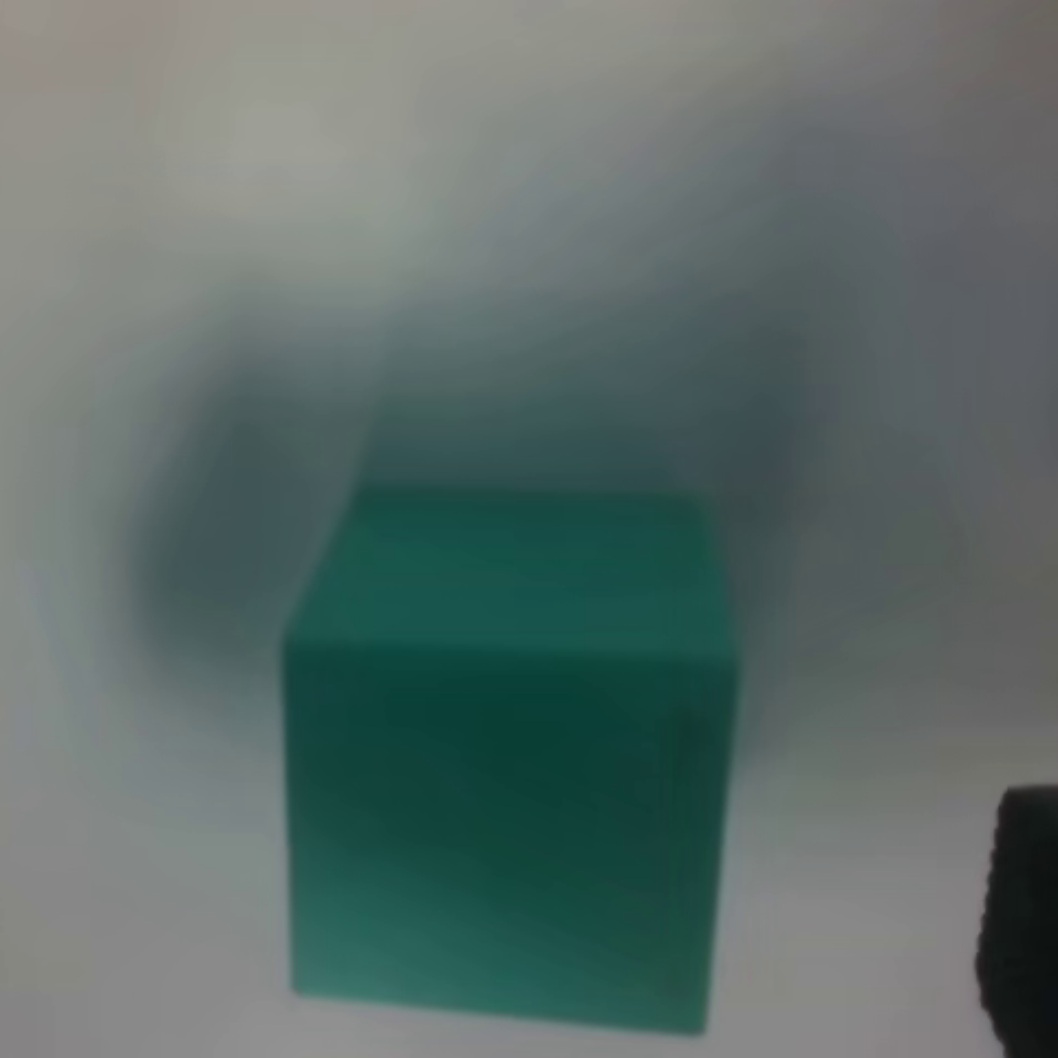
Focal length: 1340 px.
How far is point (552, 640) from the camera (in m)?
0.121
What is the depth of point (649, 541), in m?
0.142
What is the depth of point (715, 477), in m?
0.146
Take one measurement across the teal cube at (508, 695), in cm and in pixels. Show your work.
True size: about 5.4 cm
Endpoints: (482, 1010), (525, 494)
Size in the image = sqrt((525 - 482)^2 + (1010 - 494)^2) = 518 px
